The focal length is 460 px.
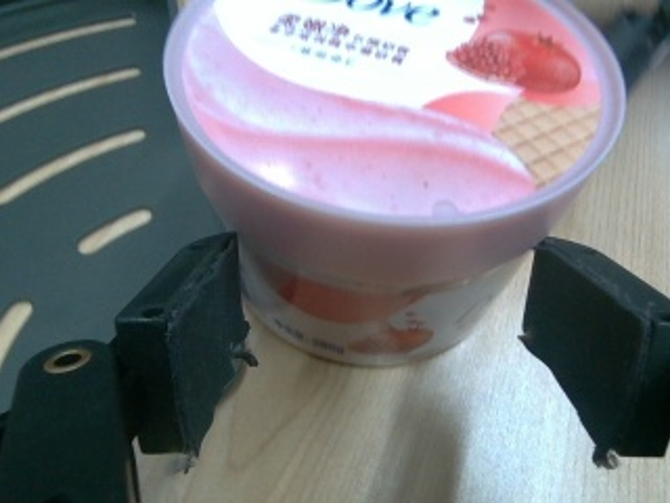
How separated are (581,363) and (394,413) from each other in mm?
57

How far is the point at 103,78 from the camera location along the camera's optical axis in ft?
0.64

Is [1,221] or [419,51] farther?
[1,221]

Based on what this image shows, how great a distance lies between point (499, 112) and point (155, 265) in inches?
4.46

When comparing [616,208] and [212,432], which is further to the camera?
[616,208]

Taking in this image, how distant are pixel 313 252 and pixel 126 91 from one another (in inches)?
6.14

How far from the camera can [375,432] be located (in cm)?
12.2

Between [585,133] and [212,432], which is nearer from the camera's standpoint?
[585,133]

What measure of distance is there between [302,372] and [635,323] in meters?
0.09

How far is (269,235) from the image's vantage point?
3.13 inches

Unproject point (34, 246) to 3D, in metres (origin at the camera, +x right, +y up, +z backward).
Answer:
(-0.098, 0.002, -0.149)

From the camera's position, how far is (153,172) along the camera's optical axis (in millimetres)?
167

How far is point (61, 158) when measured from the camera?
171mm

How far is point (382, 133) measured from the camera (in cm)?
7.6

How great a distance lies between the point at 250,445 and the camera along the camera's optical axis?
11.9cm

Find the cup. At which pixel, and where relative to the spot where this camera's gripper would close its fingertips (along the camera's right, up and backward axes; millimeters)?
[392, 126], offset (-2, 29, 37)

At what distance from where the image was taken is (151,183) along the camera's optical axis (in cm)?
16.5

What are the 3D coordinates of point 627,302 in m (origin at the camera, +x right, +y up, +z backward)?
(0.046, -0.008, -0.071)
